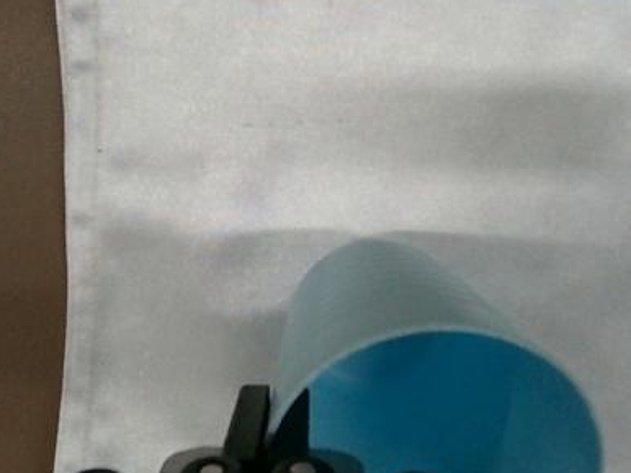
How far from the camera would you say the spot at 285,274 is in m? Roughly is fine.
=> 0.23m
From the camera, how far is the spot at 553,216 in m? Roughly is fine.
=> 0.23m
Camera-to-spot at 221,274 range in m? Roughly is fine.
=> 0.23m
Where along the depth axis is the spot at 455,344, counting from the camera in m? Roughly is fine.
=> 0.22m
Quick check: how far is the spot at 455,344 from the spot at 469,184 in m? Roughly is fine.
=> 0.06m
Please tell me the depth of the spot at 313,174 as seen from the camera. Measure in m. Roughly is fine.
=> 0.22m
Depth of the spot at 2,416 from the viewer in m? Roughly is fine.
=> 0.24m
